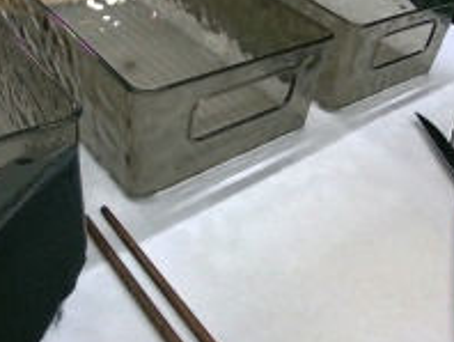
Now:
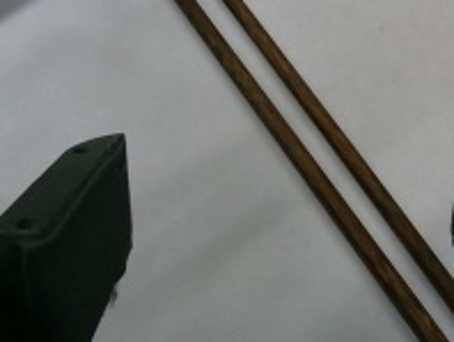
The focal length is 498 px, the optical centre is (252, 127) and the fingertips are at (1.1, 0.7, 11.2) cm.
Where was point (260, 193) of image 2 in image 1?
out of view
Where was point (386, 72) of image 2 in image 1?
out of view
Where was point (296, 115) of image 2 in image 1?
out of view
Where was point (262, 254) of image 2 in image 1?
out of view
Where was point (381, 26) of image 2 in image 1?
[271, 314]
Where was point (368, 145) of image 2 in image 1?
out of view
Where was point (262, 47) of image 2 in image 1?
[193, 327]
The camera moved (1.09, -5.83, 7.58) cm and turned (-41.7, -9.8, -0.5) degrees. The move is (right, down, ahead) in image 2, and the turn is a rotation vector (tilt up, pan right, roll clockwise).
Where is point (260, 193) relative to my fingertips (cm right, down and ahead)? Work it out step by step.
Match in image 1: out of view, so can't triangulate
Estimated depth ≈ 14.7 cm
Right of the camera = (x − centre x) × depth ÷ focal length = (260 − 252) × 14.7 ÷ 498 = 0.2 cm
Down from the camera = (y − centre y) × depth ÷ focal length = (193 − 127) × 14.7 ÷ 498 = 1.9 cm
Offset = (right, down, depth) − fingertips = (0.2, 1.9, 14.7) − (1.1, 0.7, 11.2) = (-0.9, 1.2, 3.5) cm
Would closing now pinch that exact spot? no
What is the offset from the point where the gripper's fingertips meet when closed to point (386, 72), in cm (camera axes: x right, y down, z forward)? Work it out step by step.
Match in image 1: out of view, so can't triangulate
Estimated depth ≈ 15.6 cm
Right of the camera = (x − centre x) × depth ÷ focal length = (386 − 252) × 15.6 ÷ 498 = 4.2 cm
Down from the camera = (y − centre y) × depth ÷ focal length = (72 − 127) × 15.6 ÷ 498 = -1.7 cm
Offset = (right, down, depth) − fingertips = (4.2, -1.7, 15.6) − (1.1, 0.7, 11.2) = (3.1, -2.4, 4.4) cm
Would closing now pinch that exact spot? no
